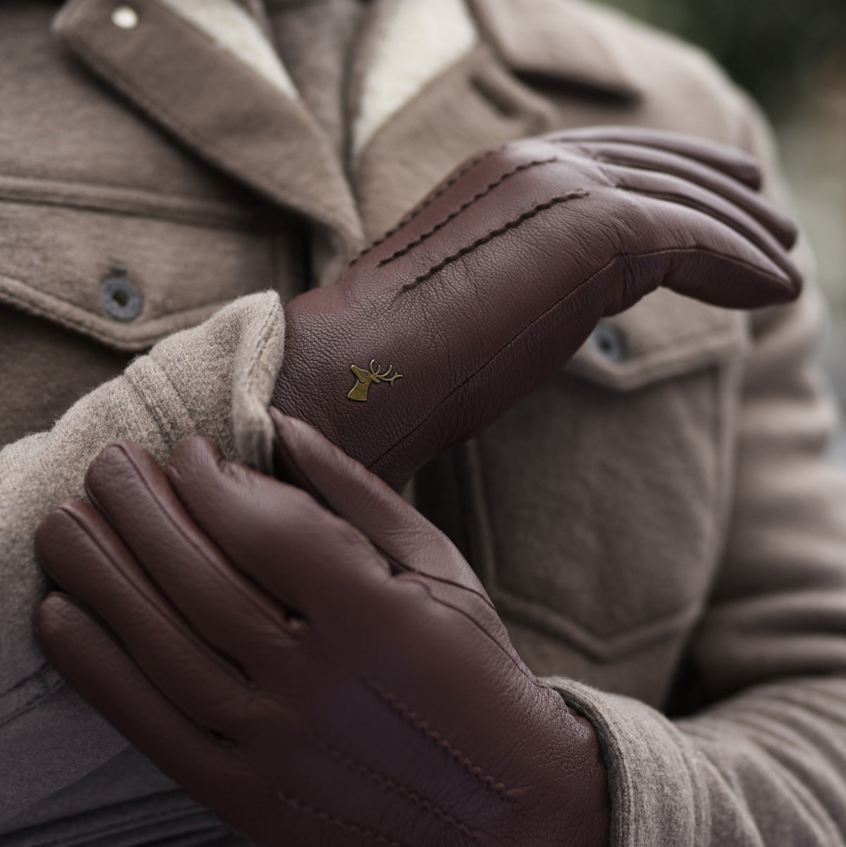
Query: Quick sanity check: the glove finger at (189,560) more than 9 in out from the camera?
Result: yes
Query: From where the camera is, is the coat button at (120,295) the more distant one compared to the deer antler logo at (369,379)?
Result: yes
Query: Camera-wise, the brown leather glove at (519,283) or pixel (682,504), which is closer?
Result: the brown leather glove at (519,283)
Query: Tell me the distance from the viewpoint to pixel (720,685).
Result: 64.3 cm
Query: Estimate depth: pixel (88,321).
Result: 50.5 cm
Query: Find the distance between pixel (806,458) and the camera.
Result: 67.4 cm
